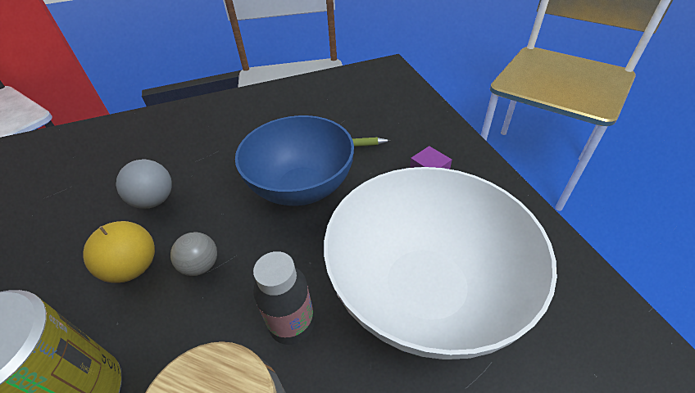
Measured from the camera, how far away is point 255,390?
19.0 centimetres

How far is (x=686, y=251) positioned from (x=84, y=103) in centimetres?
265.3

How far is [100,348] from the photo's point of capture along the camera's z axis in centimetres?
29.9

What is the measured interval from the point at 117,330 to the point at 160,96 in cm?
189.8

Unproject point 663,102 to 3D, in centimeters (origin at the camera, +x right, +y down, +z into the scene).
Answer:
(175.8, -52.2, 210.8)

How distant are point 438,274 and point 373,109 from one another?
0.977 ft

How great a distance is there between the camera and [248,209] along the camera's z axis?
0.442 m

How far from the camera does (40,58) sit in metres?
1.630

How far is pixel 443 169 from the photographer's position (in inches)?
14.73

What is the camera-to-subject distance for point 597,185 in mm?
1693

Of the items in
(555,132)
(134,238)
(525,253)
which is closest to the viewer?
(525,253)

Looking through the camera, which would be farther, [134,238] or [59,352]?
[134,238]

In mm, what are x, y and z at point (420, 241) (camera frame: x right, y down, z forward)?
(76, 46, 391)

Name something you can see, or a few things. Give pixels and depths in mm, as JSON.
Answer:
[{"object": "ball", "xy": [193, 254], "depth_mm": 354}, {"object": "bottle", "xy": [283, 298], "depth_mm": 282}, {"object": "bowl", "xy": [295, 159], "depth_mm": 488}]

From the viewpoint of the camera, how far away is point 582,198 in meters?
1.644

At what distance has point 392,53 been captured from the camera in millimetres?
2655

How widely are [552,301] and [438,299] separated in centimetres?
10.3

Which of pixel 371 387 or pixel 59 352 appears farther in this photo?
pixel 371 387
